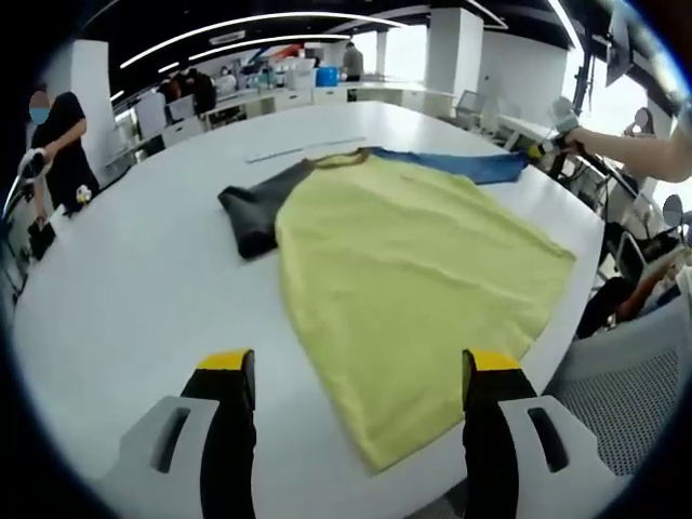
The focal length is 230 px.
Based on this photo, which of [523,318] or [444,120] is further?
[444,120]

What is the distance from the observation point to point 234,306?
7.73 inches

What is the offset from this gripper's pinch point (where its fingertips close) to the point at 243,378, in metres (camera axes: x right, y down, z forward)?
(-0.045, 0.002, -0.045)

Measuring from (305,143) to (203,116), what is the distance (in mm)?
1998

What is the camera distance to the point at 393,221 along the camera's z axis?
282mm

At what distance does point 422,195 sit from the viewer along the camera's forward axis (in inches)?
12.88

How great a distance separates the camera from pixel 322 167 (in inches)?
14.99

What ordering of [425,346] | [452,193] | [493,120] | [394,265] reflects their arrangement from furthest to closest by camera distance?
1. [493,120]
2. [452,193]
3. [394,265]
4. [425,346]

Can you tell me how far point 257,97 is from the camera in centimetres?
174.1

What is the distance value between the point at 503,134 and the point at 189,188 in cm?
259.1

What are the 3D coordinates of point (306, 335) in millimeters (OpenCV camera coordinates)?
(-41, 66, 180)

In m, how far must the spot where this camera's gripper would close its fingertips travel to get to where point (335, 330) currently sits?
0.06

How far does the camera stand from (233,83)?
3.58m

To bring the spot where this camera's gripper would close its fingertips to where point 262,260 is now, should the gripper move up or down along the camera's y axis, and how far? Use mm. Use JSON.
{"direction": "up", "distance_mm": 47}

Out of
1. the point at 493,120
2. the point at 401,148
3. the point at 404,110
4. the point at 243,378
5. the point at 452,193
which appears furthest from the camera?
the point at 493,120

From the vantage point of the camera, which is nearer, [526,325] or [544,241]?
[526,325]

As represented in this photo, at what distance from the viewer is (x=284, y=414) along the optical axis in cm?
13.3

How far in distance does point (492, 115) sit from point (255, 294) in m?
3.25

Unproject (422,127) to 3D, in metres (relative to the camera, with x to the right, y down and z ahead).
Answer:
(0.216, -0.423, 0.642)

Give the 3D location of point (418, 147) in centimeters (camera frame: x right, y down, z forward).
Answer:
(15.0, -26.0, 48.9)

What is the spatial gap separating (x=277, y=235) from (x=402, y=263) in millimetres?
145

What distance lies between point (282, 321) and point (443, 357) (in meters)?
0.14

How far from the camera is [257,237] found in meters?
0.24

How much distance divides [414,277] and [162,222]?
1.363 feet

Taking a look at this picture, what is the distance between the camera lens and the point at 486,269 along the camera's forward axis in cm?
22.8

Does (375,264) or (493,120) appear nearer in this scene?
(375,264)

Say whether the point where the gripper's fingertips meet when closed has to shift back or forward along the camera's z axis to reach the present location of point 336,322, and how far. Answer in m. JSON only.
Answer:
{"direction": "forward", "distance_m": 0.064}
